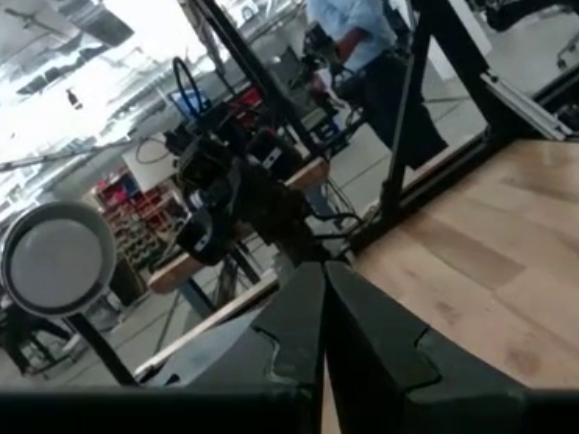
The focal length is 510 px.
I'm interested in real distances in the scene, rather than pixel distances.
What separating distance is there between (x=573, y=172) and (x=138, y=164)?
7.211ft

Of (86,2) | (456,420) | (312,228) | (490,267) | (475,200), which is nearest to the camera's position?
(456,420)

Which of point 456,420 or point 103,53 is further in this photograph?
point 103,53

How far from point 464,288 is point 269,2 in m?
4.34

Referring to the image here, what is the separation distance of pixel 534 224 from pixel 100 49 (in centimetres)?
458.8

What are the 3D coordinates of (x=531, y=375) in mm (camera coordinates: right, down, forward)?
(167, 109, 352)

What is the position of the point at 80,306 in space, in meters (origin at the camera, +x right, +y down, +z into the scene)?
(-0.229, 0.098, 0.554)

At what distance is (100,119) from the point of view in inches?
177.81

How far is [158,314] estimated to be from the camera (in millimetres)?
4627

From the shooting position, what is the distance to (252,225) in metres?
0.72

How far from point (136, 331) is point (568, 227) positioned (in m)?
4.57

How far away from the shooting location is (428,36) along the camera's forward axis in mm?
694

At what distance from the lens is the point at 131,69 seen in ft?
14.73

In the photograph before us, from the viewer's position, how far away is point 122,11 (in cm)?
431.4

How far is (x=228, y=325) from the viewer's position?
597 millimetres

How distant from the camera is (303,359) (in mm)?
64

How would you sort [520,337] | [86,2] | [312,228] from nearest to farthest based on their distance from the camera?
[520,337] → [312,228] → [86,2]

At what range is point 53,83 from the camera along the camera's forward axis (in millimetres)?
4381

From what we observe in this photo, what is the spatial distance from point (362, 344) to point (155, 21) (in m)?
4.83

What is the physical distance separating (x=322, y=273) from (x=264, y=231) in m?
0.66

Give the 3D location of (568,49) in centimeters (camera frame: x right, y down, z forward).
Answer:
(181.4, -109.1, 323.6)

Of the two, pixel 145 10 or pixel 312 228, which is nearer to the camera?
pixel 312 228

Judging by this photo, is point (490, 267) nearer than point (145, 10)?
Yes
